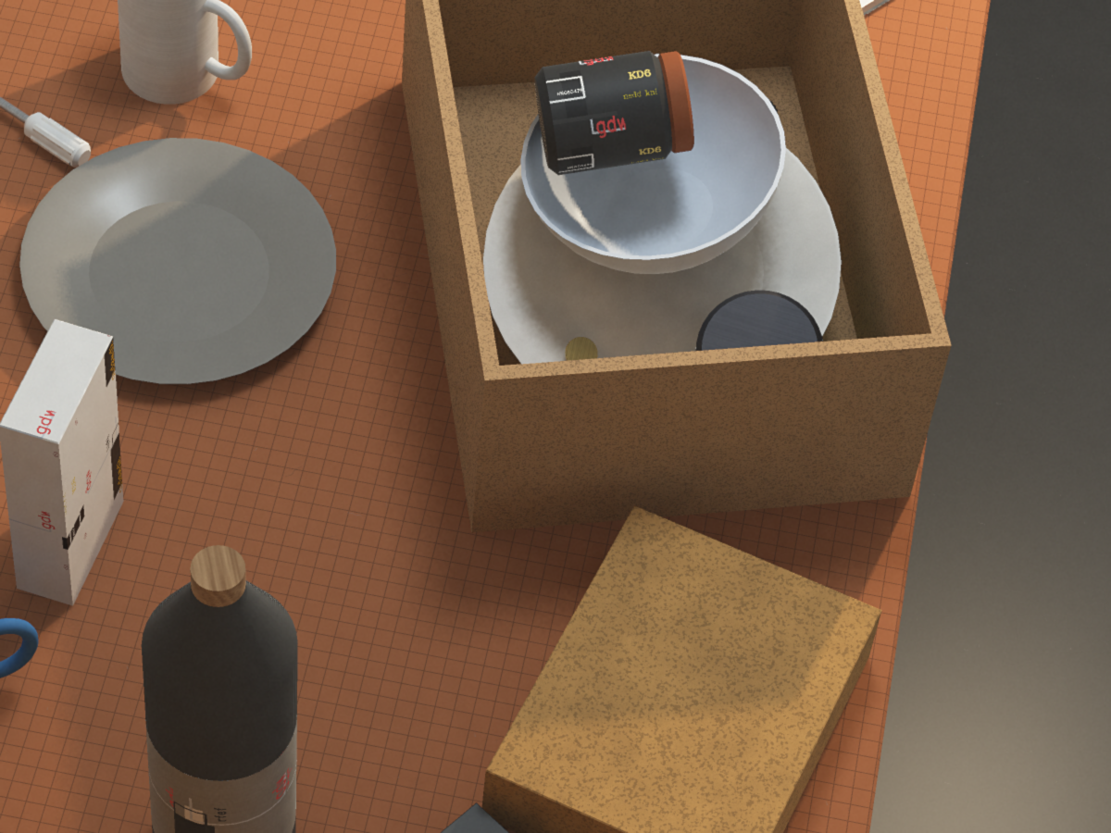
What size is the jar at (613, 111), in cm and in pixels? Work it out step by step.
Real size ≈ 10.0 cm
Edge pixels: (540, 122), (689, 100)
Size in the image = √((689 − 540)² + (122 − 100)²) = 151 px
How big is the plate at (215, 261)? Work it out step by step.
Real size ≈ 21.7 cm
Edge pixels: (20, 261), (335, 261)
Size in the image = 335 − 20 = 315 px
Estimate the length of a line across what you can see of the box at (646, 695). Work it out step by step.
Real size ≈ 17.9 cm
Edge pixels: (554, 650), (810, 776)
Size in the image = √((810 − 554)² + (776 − 650)²) = 285 px
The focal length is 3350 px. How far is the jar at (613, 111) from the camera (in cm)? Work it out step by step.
Distance = focal length × real size ÷ size in the image = 3350 × 10.0 ÷ 151 = 221.9 cm
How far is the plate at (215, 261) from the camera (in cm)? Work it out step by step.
Distance = focal length × real size ÷ size in the image = 3350 × 21.7 ÷ 315 = 230.8 cm
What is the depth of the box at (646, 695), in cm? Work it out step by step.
Distance = focal length × real size ÷ size in the image = 3350 × 17.9 ÷ 285 = 210.4 cm
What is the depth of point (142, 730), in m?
2.122
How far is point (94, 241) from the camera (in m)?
2.345
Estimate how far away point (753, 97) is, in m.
2.287
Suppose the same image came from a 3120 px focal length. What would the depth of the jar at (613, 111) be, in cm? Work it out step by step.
Distance = focal length × real size ÷ size in the image = 3120 × 10.0 ÷ 151 = 206.6 cm
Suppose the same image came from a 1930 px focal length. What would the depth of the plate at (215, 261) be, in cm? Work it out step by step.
Distance = focal length × real size ÷ size in the image = 1930 × 21.7 ÷ 315 = 133.0 cm
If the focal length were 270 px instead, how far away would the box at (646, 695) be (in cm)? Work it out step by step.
Distance = focal length × real size ÷ size in the image = 270 × 17.9 ÷ 285 = 17.0 cm
